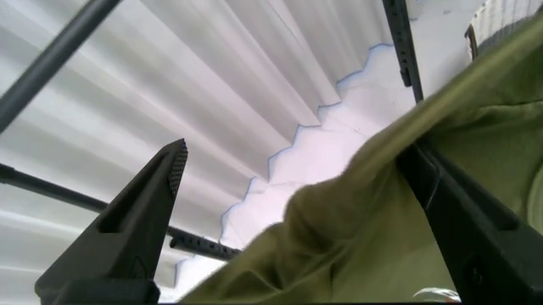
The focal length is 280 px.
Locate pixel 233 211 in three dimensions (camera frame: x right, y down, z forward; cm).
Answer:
(-20.8, 32.6, 154.2)

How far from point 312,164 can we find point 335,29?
0.672m

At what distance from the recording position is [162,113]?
3.448 feet

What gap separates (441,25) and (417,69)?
0.909 meters

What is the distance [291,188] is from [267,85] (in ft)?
1.746

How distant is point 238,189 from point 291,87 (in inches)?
23.82

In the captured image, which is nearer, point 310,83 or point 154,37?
point 154,37

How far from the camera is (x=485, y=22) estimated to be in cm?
84.3

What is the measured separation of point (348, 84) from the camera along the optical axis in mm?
1548

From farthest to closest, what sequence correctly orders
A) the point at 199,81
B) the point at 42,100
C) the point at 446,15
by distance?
the point at 446,15
the point at 199,81
the point at 42,100

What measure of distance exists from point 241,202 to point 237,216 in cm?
7.8

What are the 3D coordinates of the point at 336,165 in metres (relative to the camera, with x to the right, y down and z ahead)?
(0.321, 0.059, 1.339)

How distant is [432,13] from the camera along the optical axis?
1477 mm

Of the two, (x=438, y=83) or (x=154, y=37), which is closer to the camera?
(x=154, y=37)

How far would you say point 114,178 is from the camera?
42.41 inches

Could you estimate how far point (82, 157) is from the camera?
0.985 m

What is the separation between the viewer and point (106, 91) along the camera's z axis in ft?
3.048

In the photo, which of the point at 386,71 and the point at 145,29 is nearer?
the point at 145,29

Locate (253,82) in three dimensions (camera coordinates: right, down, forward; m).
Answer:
(-0.078, -0.319, 1.229)

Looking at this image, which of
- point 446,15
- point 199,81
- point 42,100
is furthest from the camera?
point 446,15

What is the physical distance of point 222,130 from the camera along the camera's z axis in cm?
125.8

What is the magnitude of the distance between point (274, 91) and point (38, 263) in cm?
120.2

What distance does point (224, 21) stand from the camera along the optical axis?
1014mm
